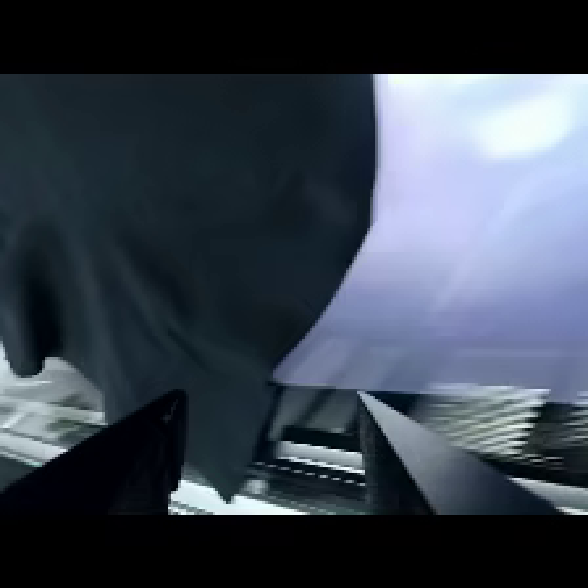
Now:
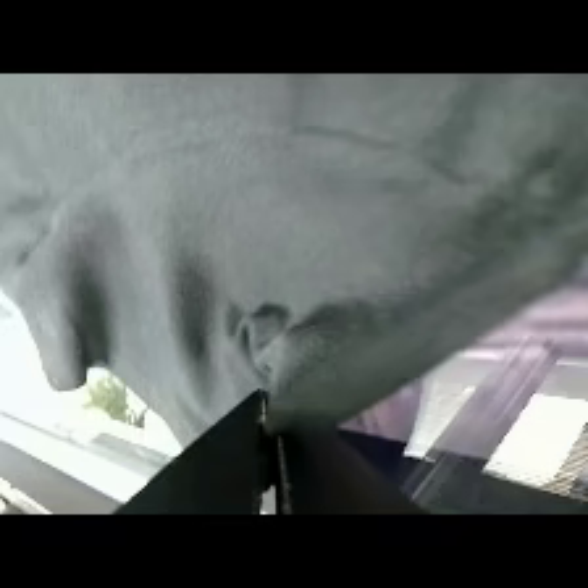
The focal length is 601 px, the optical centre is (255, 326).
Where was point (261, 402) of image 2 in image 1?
on the gripper
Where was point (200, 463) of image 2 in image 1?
on the gripper
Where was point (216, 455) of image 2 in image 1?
on the gripper
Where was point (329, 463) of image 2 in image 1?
on the gripper
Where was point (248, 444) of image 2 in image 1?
on the gripper
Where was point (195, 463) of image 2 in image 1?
on the gripper
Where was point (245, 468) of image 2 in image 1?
on the gripper
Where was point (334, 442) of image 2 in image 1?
on the gripper
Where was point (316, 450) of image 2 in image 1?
on the gripper
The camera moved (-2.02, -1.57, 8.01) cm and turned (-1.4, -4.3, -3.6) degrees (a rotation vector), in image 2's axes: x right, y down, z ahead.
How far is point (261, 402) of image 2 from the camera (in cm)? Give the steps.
In image 1: it moves with the camera, so can't triangulate
Estimated depth ~ 15.4 cm
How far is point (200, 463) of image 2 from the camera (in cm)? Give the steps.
In image 1: it moves with the camera, so can't triangulate
Estimated depth ~ 11.6 cm
